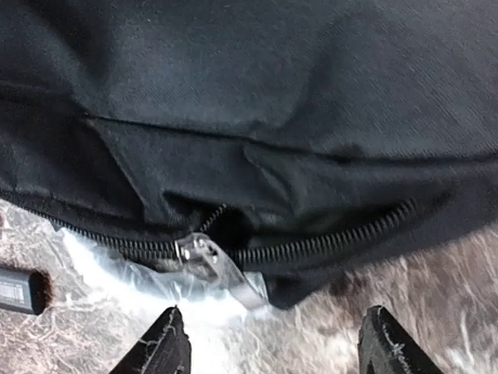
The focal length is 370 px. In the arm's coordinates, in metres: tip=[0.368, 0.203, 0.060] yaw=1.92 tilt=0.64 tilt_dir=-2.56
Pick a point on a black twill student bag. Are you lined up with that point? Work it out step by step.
Black twill student bag: at (323, 78)
Spot straight below the gripper: (295, 295)
Offset right in the picture ~ 0.014 m
Offset up in the picture ~ 0.070 m
Picture right, in the arm's axes = (cos(yaw), sin(yaw)) = (cos(1.92), sin(1.92)) = (-0.342, 0.940)
Picture up, in the arm's axes = (-sin(yaw), cos(yaw)) = (-0.940, -0.342)
Move = offset right * picture right + offset up * picture up = 0.014 * (-0.342, 0.940) + 0.070 * (-0.940, -0.342) = (-0.071, -0.011) m
Target = tip + move = (0.368, 0.203) + (-0.071, -0.011) = (0.297, 0.192) m
Length of the move = sqrt((-0.071)**2 + (-0.011)**2) = 0.072 m
Lined up (within 0.02 m)? 0.072 >= 0.02, so no
